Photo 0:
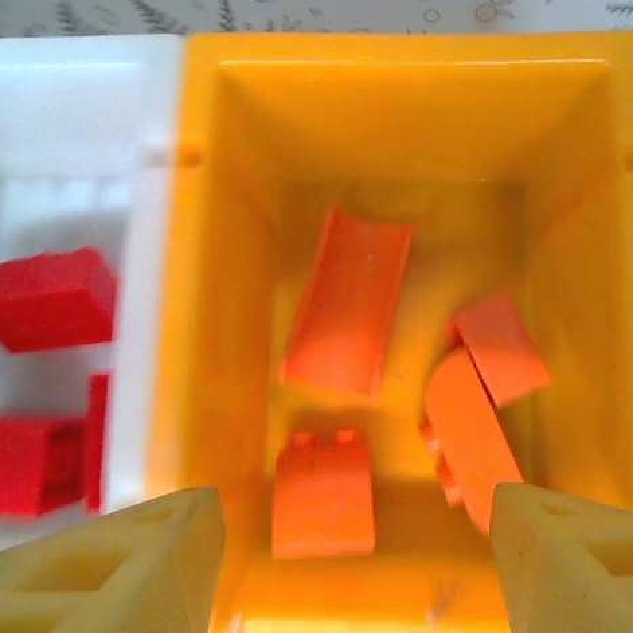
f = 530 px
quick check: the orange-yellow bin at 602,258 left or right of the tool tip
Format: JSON {"result": "right"}
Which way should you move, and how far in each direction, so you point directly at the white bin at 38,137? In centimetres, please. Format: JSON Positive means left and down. {"left_cm": 10.6, "down_cm": -5.0}
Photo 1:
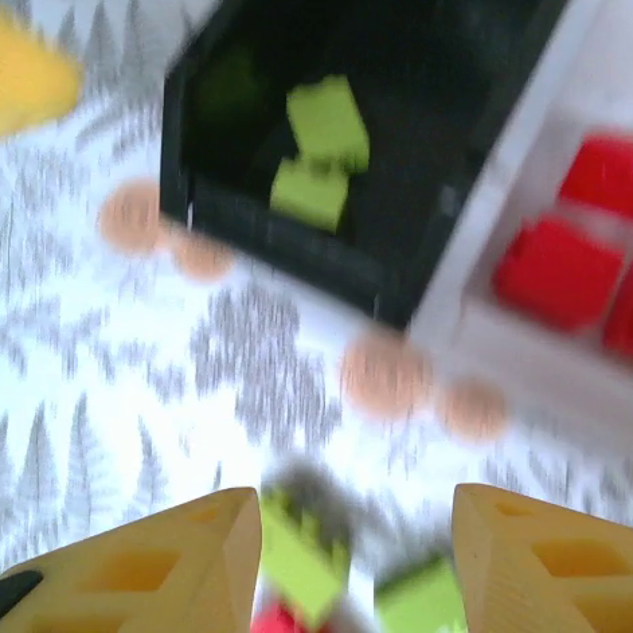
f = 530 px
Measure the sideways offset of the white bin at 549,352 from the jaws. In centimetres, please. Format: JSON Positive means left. {"left_cm": -7.3}
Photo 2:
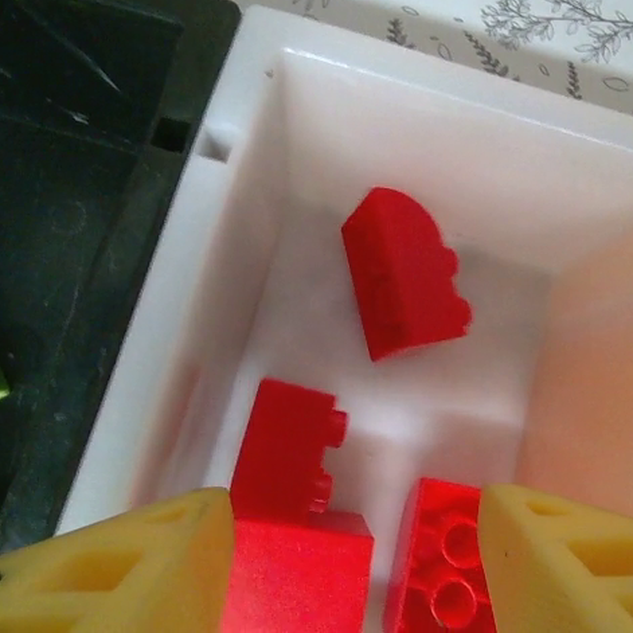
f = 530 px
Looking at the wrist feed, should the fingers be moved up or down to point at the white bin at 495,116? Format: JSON {"result": "up"}
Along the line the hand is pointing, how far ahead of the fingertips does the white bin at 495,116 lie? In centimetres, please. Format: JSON {"result_cm": 5.2}
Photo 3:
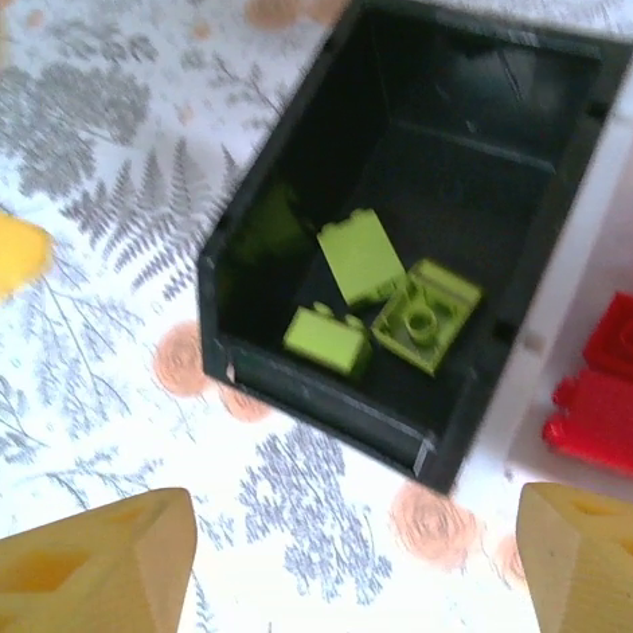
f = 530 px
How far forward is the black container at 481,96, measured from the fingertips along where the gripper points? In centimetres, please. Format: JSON {"result_cm": 19.2}
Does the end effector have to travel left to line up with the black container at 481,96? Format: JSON {"result": false}
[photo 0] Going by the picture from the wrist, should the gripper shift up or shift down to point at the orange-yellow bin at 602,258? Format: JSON {"result": "up"}
